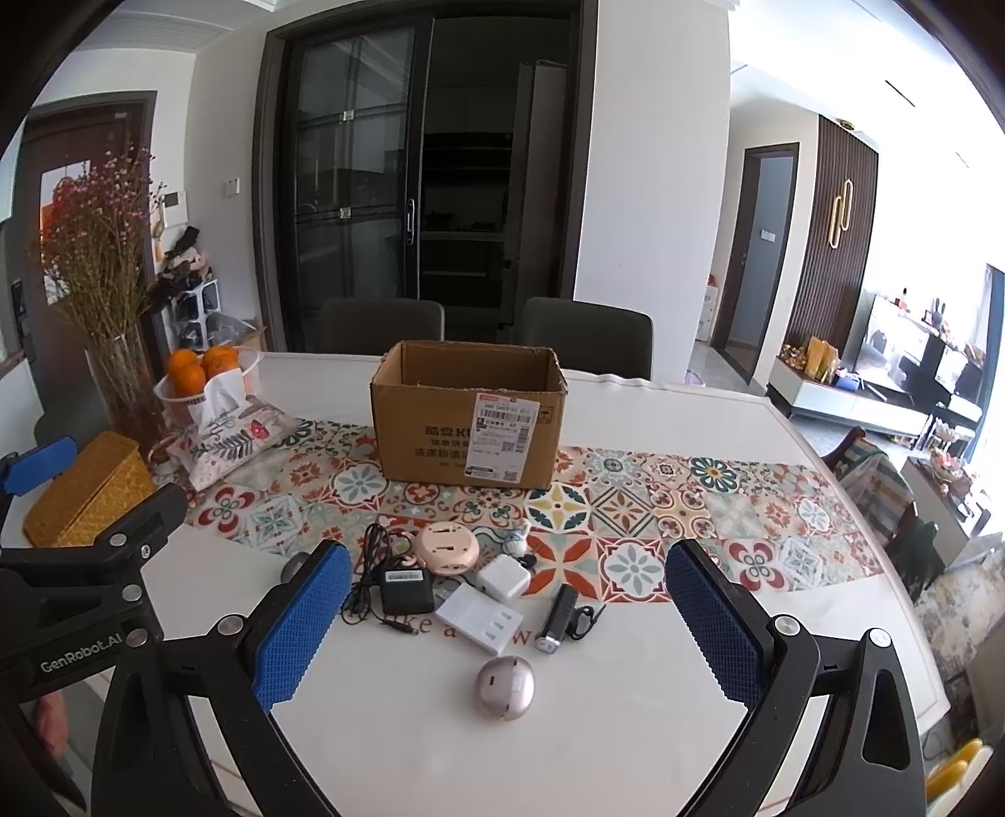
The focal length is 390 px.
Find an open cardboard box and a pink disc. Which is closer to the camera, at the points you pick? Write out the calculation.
Open cardboard box: at (468, 418), depth ≈ 46.2 cm
Pink disc: at (447, 547), depth ≈ 39.8 cm
Comparison: 39.8 < 46.2
Closer to the camera: pink disc
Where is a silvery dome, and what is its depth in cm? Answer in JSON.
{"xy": [505, 686], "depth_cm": 27.4}
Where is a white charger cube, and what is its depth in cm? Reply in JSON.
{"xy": [502, 577], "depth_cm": 37.6}
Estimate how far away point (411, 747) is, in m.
0.24
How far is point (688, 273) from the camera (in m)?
1.47
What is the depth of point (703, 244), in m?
1.38
